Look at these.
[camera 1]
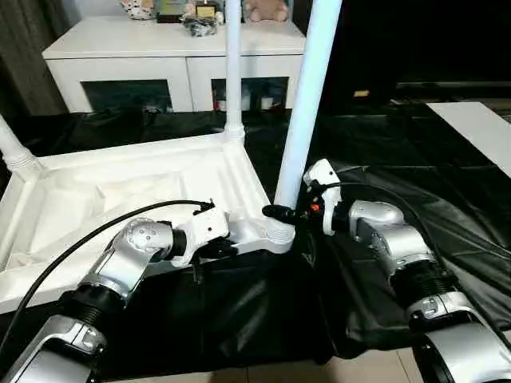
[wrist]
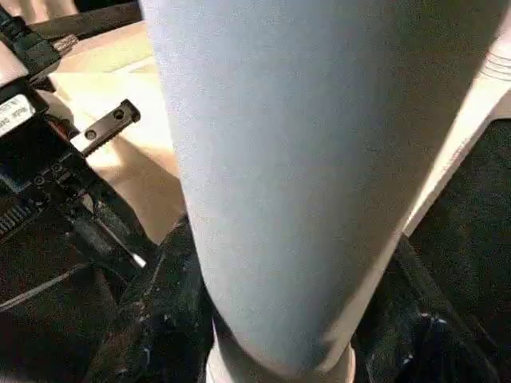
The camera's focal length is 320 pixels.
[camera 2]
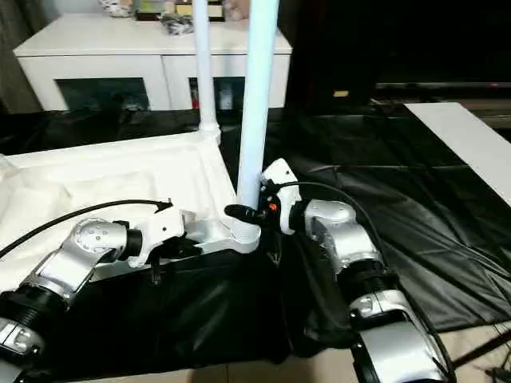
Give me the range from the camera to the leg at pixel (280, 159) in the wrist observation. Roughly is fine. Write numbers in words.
five centimetres
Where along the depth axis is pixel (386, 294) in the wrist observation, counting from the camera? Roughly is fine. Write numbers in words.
seven centimetres
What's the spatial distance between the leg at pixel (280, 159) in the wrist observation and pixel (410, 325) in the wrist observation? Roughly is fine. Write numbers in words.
five centimetres
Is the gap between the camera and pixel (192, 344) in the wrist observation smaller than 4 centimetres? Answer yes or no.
no
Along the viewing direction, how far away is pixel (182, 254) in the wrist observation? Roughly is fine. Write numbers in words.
seven centimetres
